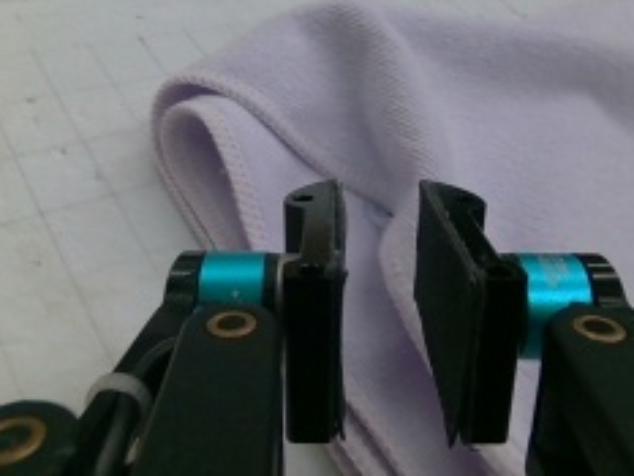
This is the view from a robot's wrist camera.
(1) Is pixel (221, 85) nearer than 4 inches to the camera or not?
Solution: nope
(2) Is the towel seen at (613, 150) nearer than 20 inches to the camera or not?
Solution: yep
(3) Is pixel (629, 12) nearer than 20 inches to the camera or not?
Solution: yep
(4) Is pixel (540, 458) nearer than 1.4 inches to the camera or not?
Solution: nope
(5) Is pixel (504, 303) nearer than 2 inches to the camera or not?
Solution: nope
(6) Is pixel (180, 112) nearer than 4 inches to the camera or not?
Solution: nope
